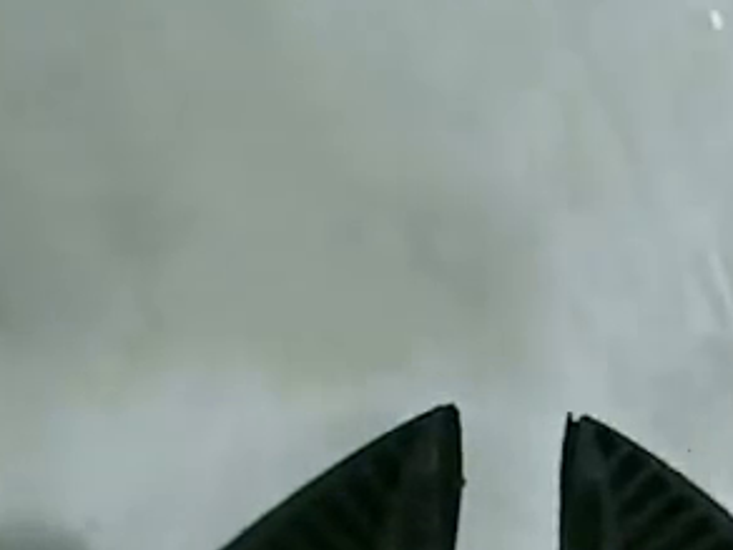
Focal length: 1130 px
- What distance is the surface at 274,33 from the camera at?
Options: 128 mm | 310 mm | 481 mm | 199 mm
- 128 mm
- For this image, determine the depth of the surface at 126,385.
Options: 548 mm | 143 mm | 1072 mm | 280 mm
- 143 mm
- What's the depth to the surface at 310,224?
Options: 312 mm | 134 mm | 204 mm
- 134 mm
